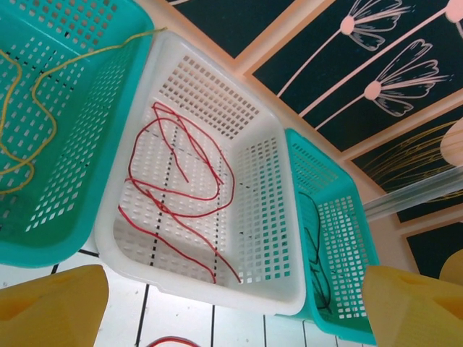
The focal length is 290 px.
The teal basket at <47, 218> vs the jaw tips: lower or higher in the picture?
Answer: Higher.
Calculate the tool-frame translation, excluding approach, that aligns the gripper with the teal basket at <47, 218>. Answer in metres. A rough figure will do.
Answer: Left 0.16 m, down 0.07 m.
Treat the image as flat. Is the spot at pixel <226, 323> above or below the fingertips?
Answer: Below.
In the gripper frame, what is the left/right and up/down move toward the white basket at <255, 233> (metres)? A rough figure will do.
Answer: Right 0.03 m, down 0.20 m.
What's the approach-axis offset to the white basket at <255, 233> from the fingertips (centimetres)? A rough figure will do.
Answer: 28 cm.
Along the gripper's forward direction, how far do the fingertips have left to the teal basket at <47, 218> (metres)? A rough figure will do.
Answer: 0.13 m.
